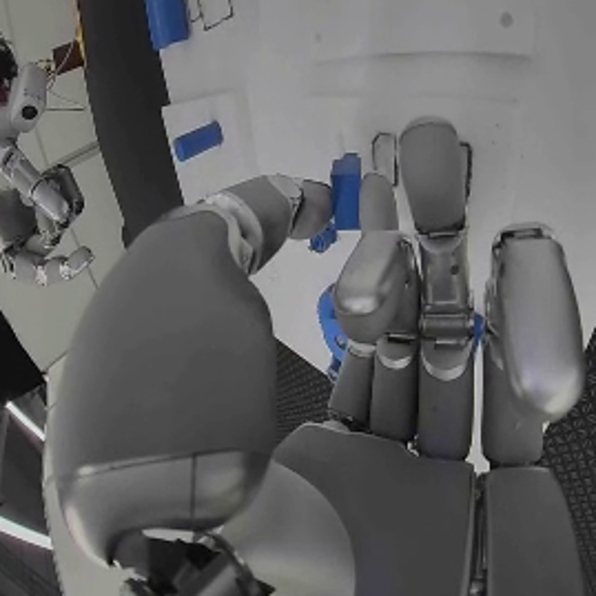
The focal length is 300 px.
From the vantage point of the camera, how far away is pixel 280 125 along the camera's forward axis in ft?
0.59

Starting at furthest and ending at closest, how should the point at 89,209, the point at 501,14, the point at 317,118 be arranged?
1. the point at 89,209
2. the point at 317,118
3. the point at 501,14

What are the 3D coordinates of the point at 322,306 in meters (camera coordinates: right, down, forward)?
(0.018, 0.005, 0.220)

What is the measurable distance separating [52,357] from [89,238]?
2.374 ft

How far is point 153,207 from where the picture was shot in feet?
1.75

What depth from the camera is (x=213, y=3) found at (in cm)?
15.1

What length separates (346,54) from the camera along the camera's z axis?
0.399 ft

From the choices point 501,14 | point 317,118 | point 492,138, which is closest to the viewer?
point 501,14

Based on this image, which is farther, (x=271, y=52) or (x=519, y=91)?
(x=271, y=52)

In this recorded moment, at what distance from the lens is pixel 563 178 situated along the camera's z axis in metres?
0.08

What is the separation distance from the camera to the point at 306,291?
0.817 feet

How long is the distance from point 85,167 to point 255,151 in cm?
157.3

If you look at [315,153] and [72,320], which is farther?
[72,320]

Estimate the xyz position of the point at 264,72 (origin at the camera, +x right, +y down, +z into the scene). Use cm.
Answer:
(-2.3, -11.5, 17.0)

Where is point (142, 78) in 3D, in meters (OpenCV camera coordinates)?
(-0.221, -0.238, 0.346)

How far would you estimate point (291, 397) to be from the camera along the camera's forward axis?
375mm

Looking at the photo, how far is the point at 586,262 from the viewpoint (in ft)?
0.29

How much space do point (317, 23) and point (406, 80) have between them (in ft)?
0.17

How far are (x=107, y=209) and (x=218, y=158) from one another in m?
1.66

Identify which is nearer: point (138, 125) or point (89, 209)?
point (138, 125)

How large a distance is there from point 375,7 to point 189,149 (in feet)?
0.49

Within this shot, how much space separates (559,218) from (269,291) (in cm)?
24.5

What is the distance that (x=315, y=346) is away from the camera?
0.28m
